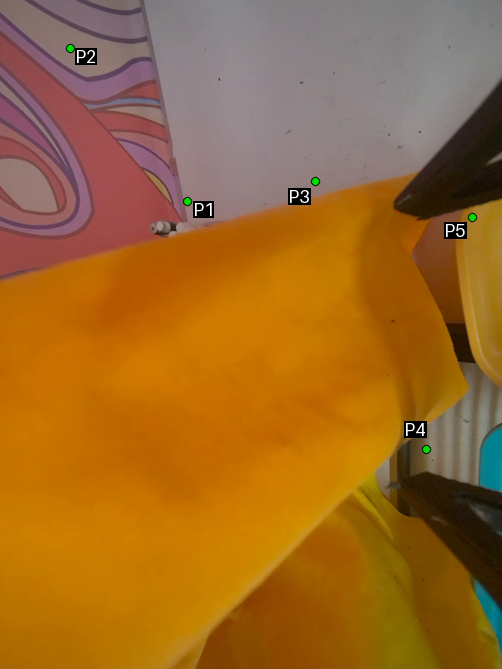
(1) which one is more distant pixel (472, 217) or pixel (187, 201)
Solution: pixel (187, 201)
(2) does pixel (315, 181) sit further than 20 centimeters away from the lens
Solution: yep
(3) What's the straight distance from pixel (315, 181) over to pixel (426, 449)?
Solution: 31.1 centimeters
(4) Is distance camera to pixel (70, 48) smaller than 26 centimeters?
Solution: nope
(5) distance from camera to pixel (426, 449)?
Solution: 30.4 centimeters
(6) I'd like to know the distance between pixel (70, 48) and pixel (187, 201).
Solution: 19.8 centimeters
